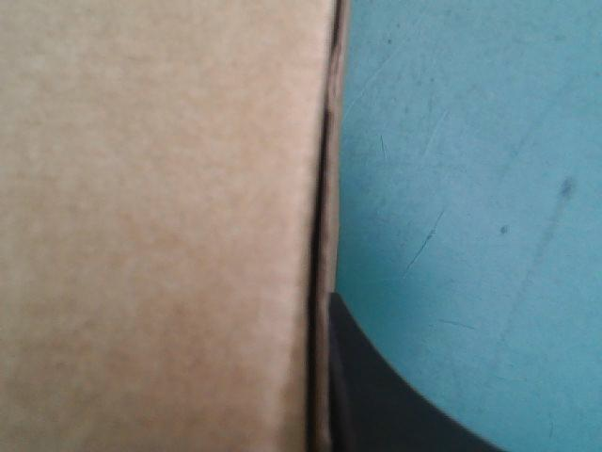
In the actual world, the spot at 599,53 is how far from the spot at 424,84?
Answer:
89 mm
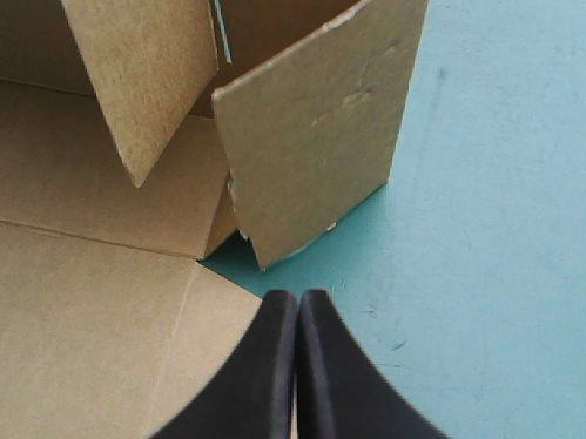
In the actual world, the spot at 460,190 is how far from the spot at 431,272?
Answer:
57 mm
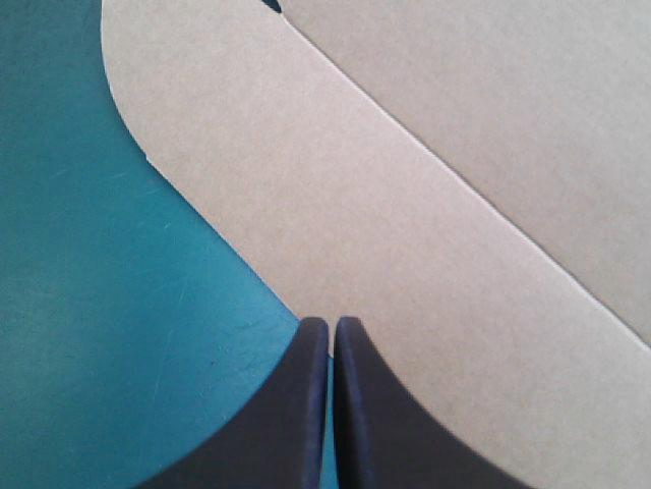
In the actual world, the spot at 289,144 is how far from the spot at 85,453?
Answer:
175 mm
